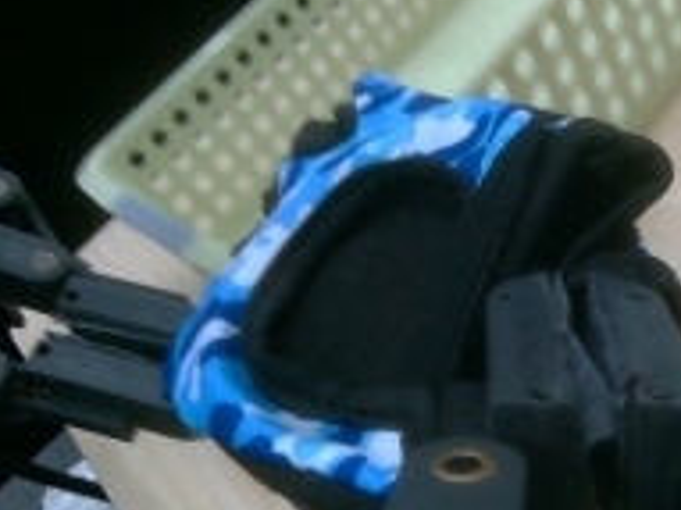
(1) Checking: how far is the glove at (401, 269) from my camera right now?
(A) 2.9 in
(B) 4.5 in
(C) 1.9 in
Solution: (B)
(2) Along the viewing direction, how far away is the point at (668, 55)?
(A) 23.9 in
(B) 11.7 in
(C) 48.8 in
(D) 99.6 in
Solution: (B)
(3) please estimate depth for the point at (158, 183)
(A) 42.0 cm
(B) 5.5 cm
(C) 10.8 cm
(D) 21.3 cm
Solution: (A)
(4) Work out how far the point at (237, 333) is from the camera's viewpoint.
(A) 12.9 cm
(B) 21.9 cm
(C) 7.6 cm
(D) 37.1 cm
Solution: (A)
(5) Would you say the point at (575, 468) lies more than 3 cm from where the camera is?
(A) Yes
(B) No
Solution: (A)
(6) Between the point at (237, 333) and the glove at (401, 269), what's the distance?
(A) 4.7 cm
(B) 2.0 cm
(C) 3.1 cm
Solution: (C)
